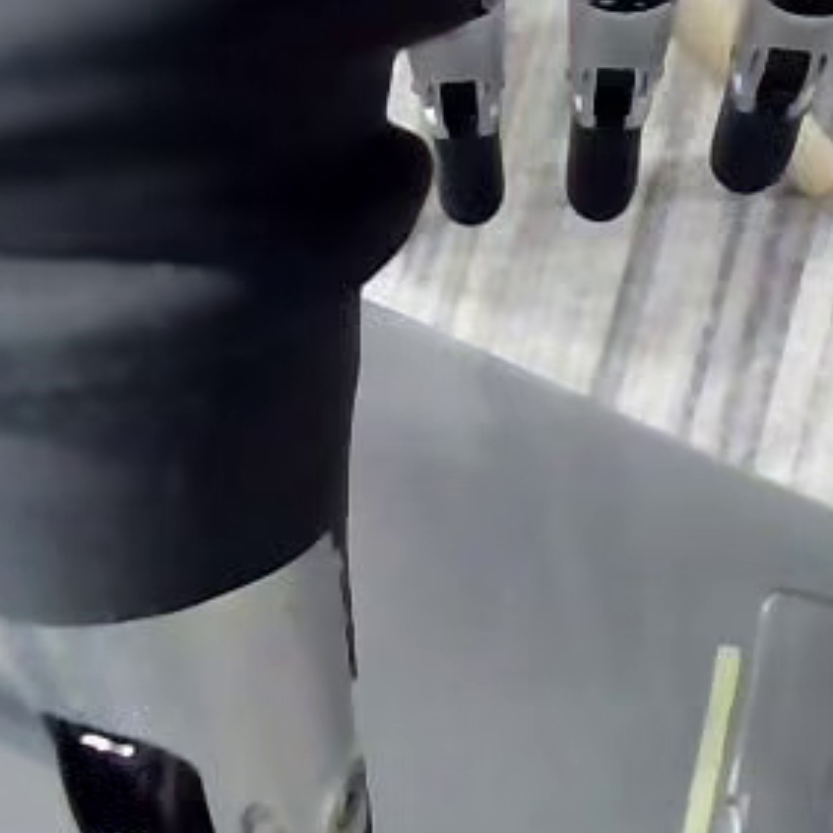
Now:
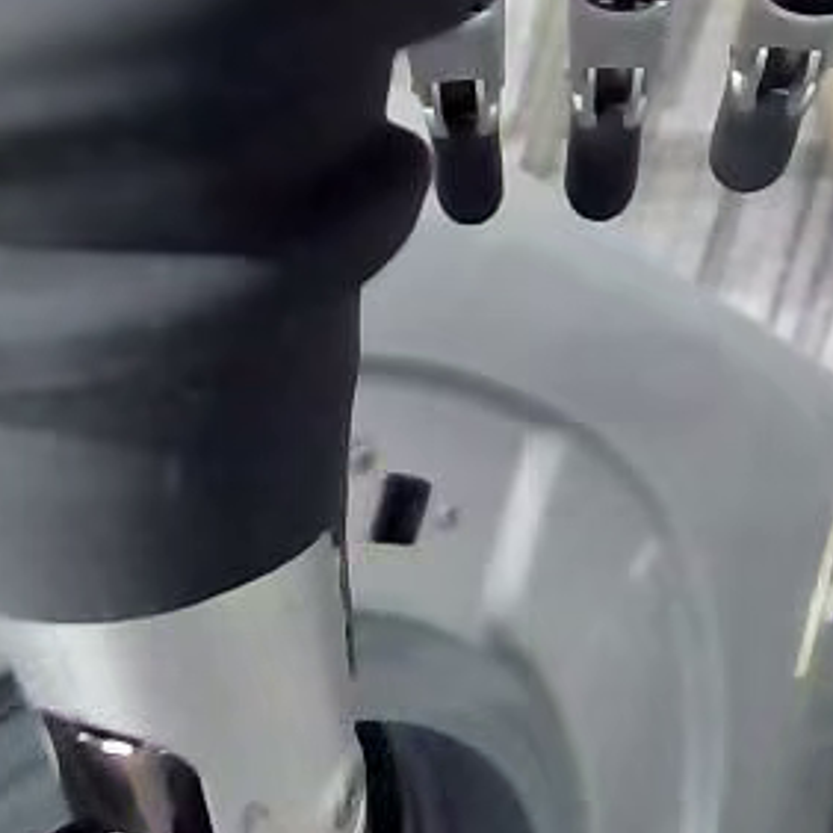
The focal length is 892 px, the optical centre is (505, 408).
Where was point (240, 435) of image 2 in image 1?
on the gripper
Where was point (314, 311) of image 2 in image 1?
on the gripper
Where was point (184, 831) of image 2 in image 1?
on the gripper
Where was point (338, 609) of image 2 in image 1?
on the gripper
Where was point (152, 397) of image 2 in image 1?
on the gripper
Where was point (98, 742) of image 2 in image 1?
on the gripper
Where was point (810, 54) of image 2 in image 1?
on the gripper
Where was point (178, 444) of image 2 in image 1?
on the gripper
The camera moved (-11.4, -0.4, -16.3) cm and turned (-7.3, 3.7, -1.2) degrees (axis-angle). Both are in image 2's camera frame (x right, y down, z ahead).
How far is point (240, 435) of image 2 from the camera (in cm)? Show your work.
Match in image 1: it moves with the camera, so can't triangulate
Estimated depth ≈ 6.2 cm
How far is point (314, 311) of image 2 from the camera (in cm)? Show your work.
Match in image 1: it moves with the camera, so can't triangulate
Estimated depth ≈ 6.1 cm
